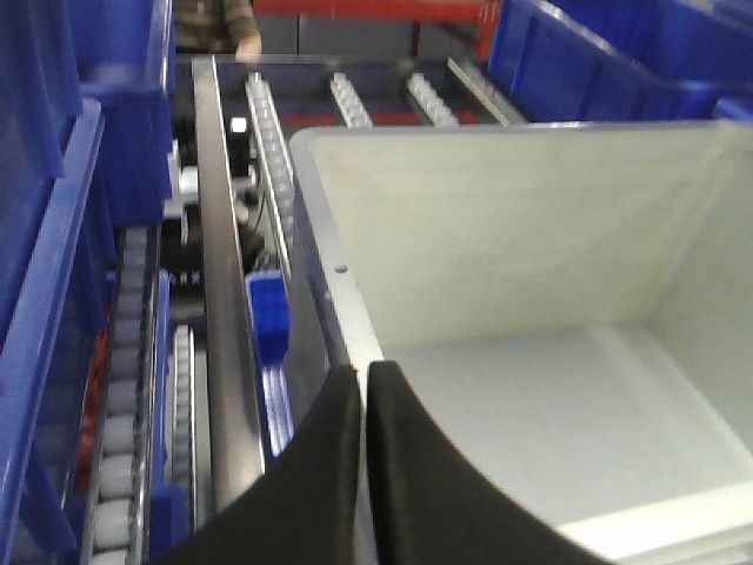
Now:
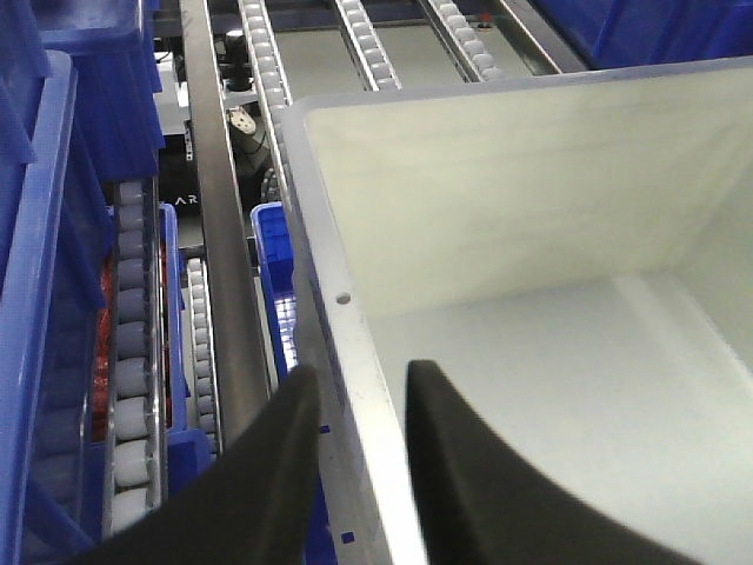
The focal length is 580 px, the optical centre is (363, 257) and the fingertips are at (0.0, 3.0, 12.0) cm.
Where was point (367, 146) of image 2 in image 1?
[363, 174]
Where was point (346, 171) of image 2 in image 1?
[344, 195]
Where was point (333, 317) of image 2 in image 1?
[332, 281]
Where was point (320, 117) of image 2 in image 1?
[324, 143]
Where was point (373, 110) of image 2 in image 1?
[370, 141]
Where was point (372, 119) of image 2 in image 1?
[369, 149]
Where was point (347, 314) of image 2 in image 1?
[344, 280]
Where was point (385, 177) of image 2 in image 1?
[377, 205]
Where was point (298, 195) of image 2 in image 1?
[303, 194]
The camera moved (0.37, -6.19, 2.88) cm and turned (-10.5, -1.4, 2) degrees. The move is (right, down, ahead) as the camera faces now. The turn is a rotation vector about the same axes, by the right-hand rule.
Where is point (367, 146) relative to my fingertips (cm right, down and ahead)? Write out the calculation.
Same point in image 1: (363, 174)
Lens distortion: small
With the camera's turn undone = (363, 174) rotated by (10.5, 1.4, -2) degrees = (373, 61)
Disparity in y = 61 - 146 = -85 px
Pixels from centre = 61 - 257 = -196 px
Depth = (focal length × move down - pixels from centre × move ahead) / disparity = (580 × (-6.19) - (-196) × 2.88) / (-85) = (-3590.2 - (-564.48)) / (-85) = -3025.72 / (-85) = 35.6 cm
Right of the camera = (x - centre x) × depth / focal length = (367 - 363) × 35.6 / 580 = 0.2 cm
Down from the camera = (y - centre y) × depth / focal length = (146 - 257) × 35.6 / 580 = -6.8 cm
From the fingertips = (right, down, depth) - fingertips = (0.2, -6.8, 35.6) - (0.0, 3.0, 12.0) = (0.2, -9.8, 23.6) cm
Between the fingers? no
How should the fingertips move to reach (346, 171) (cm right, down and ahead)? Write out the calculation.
Same point in image 1: (344, 195)
Lens distortion: small
With the camera's turn undone = (344, 195) rotated by (10.5, 1.4, -2) degrees = (354, 85)
Disparity in y = 85 - 171 = -86 px
Pixels from centre = 85 - 257 = -172 px
Depth = (focal length × move down - pixels from centre × move ahead) / disparity = (580 × (-6.19) - (-172) × 2.88) / (-86) = (-3590.2 - (-495.36)) / (-86) = -3094.84 / (-86) = 36.0 cm
Right of the camera = (x - centre x) × depth / focal length = (346 - 363) × 36.0 / 580 = -1.1 cm
Down from the camera = (y - centre y) × depth / focal length = (171 - 257) × 36.0 / 580 = -5.3 cm
From the fingertips = (right, down, depth) - fingertips = (-1.1, -5.3, 36.0) - (0.0, 3.0, 12.0) = (-1.1, -8.3, 24.0) cm
Between the fingers? no
